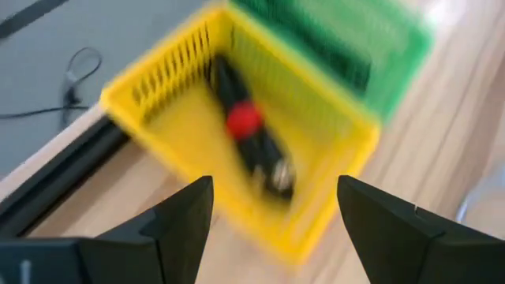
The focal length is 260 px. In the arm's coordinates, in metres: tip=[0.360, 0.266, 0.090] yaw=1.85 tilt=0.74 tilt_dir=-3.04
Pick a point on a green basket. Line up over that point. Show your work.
Green basket: pixel (361, 38)
Spot straight below the gripper: (249, 213)
Error right in the image ≈ 0.109 m
Error up in the image ≈ 0.169 m
Image right, in the arm's axes = (cos(yaw), sin(yaw)) = (cos(1.85), sin(1.85)) = (-0.276, 0.961)
Image up, in the arm's axes = (-sin(yaw), cos(yaw)) = (-0.961, -0.276)
Move = error right × image right + error up × image up = 0.109 × (-0.276, 0.961) + 0.169 × (-0.961, -0.276) = (-0.192, 0.058) m
Target = tip + move = (0.360, 0.266) + (-0.192, 0.058) = (0.168, 0.324) m
Distance to move = √((-0.192)² + 0.058²) = 0.201 m
Lined up to begin with (within 0.02 m)? 0.201 ≥ 0.02, so no
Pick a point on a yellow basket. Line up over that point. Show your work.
Yellow basket: pixel (158, 101)
Spot straight below the gripper: (249, 213)
Error right in the image ≈ -0.072 m
Error up in the image ≈ 0.077 m
Image right, in the arm's axes = (cos(yaw), sin(yaw)) = (cos(1.85), sin(1.85)) = (-0.276, 0.961)
Image up, in the arm's axes = (-sin(yaw), cos(yaw)) = (-0.961, -0.276)
Move = error right × image right + error up × image up = -0.072 × (-0.276, 0.961) + 0.077 × (-0.961, -0.276) = (-0.054, -0.090) m
Target = tip + move = (0.360, 0.266) + (-0.054, -0.090) = (0.306, 0.176) m
Distance to move = √((-0.054)² + (-0.090)²) = 0.105 m
Lined up to begin with (within 0.02 m)? 0.105 ≥ 0.02, so no
